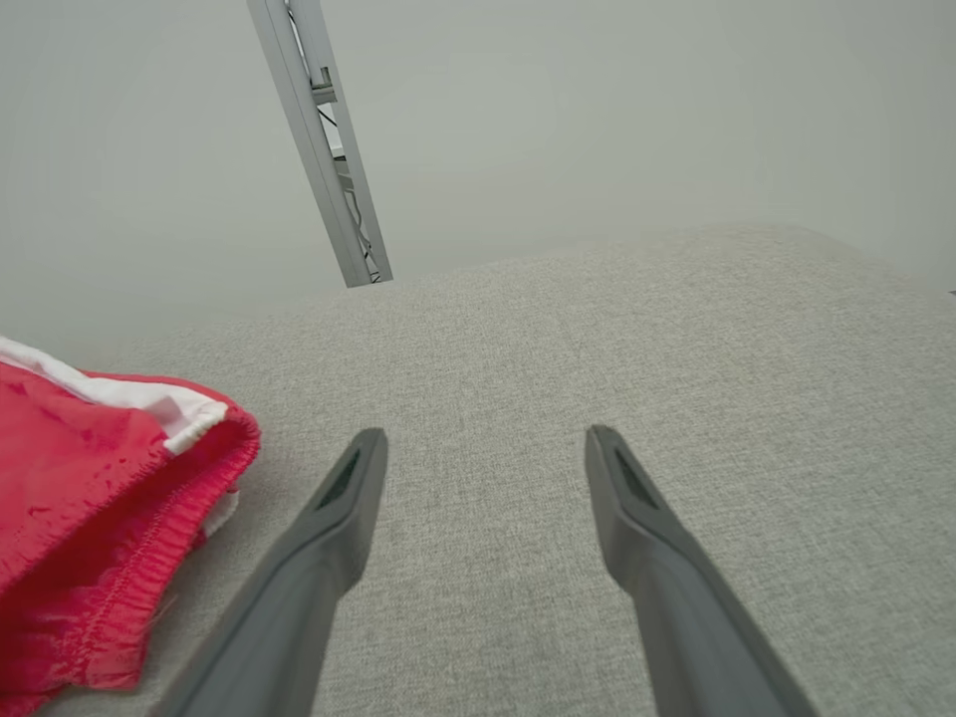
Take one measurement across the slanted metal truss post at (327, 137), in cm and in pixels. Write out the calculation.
Physical span ≈ 7.1 cm
Opposite edges: (296, 146), (354, 130)
Span in pixels = √((354 − 296)² + (146 − 130)²) = 60 px
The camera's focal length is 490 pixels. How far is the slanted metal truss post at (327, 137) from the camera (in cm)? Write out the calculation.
Distance = focal length × physical span / span in pixels = 490 × 7.1 / 60 = 58.0 cm
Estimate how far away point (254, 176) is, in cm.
59.4
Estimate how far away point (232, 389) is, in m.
0.273
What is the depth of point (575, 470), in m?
0.194
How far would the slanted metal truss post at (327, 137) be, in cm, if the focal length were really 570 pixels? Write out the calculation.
Distance = focal length × physical span / span in pixels = 570 × 7.1 / 60 = 67.5 cm
